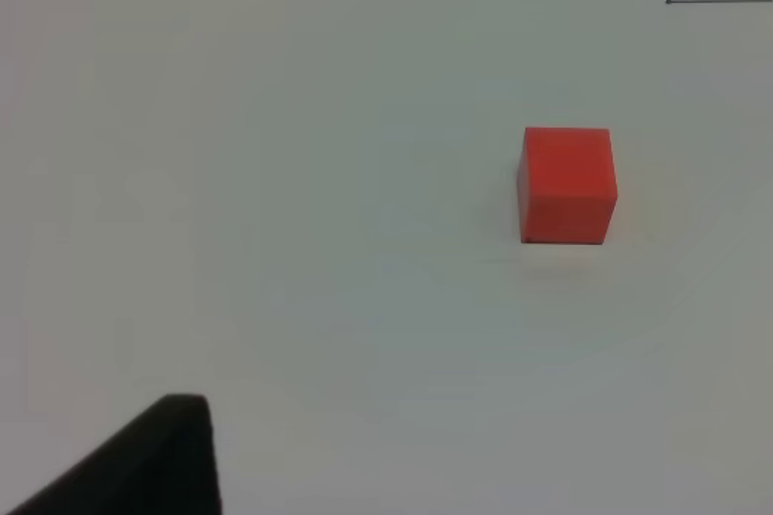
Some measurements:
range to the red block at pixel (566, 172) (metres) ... 0.377
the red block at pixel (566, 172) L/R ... right
